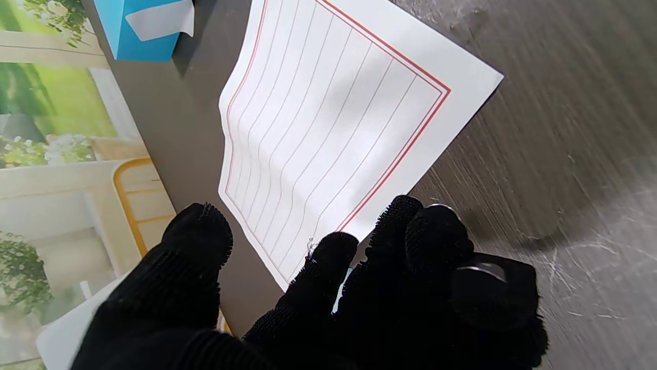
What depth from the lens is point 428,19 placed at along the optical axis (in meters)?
0.127

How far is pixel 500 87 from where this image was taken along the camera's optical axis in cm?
11.5

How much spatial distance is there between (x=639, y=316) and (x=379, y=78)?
0.149 m

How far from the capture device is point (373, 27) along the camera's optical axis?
0.145 m

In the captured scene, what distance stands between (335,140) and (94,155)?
449 millimetres

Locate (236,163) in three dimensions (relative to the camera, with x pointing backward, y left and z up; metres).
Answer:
(-0.284, 0.086, 0.033)

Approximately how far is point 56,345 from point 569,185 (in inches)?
19.83

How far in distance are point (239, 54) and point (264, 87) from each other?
4.4 cm

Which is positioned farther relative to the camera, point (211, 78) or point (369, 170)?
point (211, 78)

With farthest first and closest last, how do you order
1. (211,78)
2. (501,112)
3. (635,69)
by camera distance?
(211,78)
(501,112)
(635,69)

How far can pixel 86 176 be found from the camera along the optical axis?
42.1 centimetres

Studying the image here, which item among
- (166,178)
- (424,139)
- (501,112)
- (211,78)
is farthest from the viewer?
(166,178)

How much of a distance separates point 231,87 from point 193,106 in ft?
0.351

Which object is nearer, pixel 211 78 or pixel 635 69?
pixel 635 69

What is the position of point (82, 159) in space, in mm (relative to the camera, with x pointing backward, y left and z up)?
(-429, 368, 57)

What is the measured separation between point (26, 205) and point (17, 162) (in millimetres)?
66

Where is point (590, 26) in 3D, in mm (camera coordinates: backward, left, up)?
(-93, -91, 57)

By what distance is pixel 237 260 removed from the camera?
1.153 ft

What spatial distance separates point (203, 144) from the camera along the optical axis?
330 mm

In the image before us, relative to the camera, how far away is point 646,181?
0.094 m

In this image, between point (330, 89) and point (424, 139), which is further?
point (330, 89)

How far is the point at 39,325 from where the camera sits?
32.7cm

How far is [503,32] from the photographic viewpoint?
0.358ft
